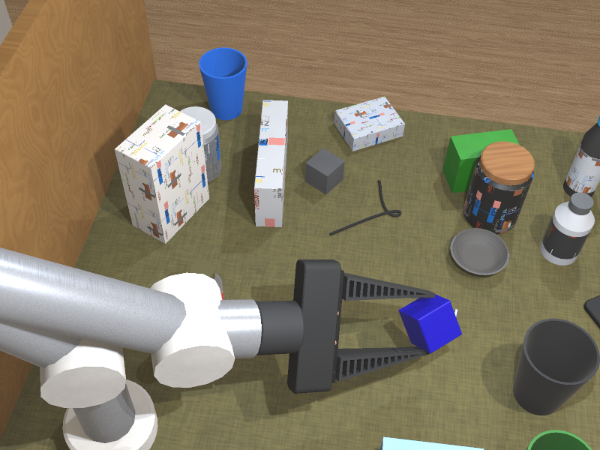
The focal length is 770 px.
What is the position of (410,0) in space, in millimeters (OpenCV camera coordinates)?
(383, -778, 2654)

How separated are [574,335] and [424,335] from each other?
0.189 meters

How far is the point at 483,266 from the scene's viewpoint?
1094 millimetres

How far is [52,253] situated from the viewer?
1.000 m

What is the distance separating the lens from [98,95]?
3.568 ft

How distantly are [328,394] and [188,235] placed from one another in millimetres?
321

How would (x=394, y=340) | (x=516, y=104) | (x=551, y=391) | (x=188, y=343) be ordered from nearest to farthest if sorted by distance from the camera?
(x=188, y=343) → (x=551, y=391) → (x=394, y=340) → (x=516, y=104)

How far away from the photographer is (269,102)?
3.873 feet

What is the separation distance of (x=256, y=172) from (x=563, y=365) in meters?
0.482

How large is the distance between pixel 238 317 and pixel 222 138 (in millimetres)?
520

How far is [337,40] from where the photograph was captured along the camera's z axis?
250.5 centimetres

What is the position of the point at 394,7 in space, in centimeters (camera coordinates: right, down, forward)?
(32.5, -74.4, 262.5)

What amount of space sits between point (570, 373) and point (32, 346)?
634mm

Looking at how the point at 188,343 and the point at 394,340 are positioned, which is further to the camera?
the point at 394,340

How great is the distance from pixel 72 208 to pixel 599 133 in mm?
747

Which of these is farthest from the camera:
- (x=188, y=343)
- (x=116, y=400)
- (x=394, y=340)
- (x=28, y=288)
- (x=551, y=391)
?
(x=394, y=340)

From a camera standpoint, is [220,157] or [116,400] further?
[220,157]

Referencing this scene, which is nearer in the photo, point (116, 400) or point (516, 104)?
point (116, 400)

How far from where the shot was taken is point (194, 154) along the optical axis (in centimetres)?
106.9

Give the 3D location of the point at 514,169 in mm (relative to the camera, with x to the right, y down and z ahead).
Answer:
(295, -76, 1052)

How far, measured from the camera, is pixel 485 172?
1059 mm

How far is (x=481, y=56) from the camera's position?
8.101 ft

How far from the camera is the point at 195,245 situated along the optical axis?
111.2cm
